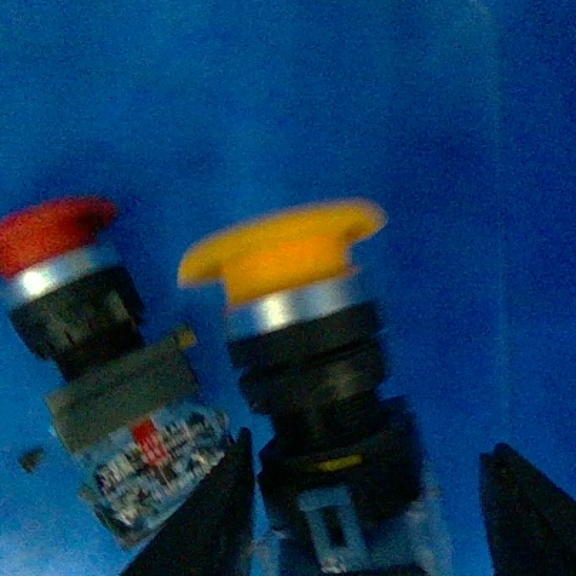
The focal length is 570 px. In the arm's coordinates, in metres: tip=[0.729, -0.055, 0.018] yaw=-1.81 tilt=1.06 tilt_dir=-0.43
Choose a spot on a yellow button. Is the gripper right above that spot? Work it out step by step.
Yellow button: pixel (298, 387)
Spot straight below the gripper: (364, 462)
Offset right in the image ≈ -0.014 m
Offset up in the image ≈ 0.010 m
Image right, in the arm's axes = (cos(yaw), sin(yaw)) = (cos(-1.81), sin(-1.81)) = (-0.237, -0.972)
Image up, in the arm's axes = (-sin(yaw), cos(yaw)) = (0.972, -0.237)
Move = offset right × image right + offset up × image up = -0.014 × (-0.237, -0.972) + 0.010 × (0.972, -0.237) = (0.013, 0.011) m
Target = tip + move = (0.729, -0.055) + (0.013, 0.011) = (0.742, -0.044) m
Length of the move = √(0.013² + 0.011²) = 0.017 m
Lined up (within 0.02 m)? 0.017 < 0.02, so yes
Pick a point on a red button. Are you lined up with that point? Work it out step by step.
Red button: pixel (79, 344)
Spot straight below the gripper: (364, 462)
Offset right in the image ≈ -0.053 m
Offset up in the image ≈ 0.027 m
Image right, in the arm's axes = (cos(yaw), sin(yaw)) = (cos(-1.81), sin(-1.81)) = (-0.237, -0.972)
Image up, in the arm's axes = (-sin(yaw), cos(yaw)) = (0.972, -0.237)
Move = offset right × image right + offset up × image up = -0.053 × (-0.237, -0.972) + 0.027 × (0.972, -0.237) = (0.039, 0.045) m
Target = tip + move = (0.729, -0.055) + (0.039, 0.045) = (0.768, -0.010) m
Length of the move = √(0.039² + 0.045²) = 0.060 m
Lined up (within 0.02 m)? 0.060 ≥ 0.02, so no
